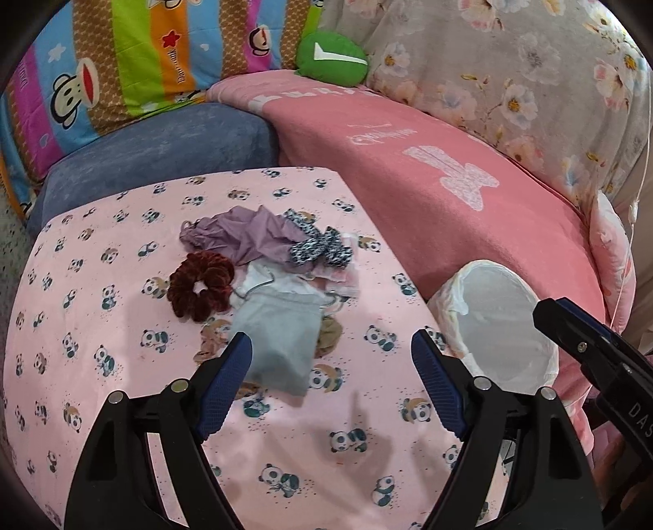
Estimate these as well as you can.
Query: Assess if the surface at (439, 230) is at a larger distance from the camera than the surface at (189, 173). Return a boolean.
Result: false
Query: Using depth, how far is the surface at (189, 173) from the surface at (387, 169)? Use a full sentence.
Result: The real-world distance between the surface at (189, 173) and the surface at (387, 169) is approximately 46.9 centimeters.
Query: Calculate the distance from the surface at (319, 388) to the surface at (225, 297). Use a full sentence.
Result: From the surface at (319, 388) to the surface at (225, 297) it is 12.9 centimeters.
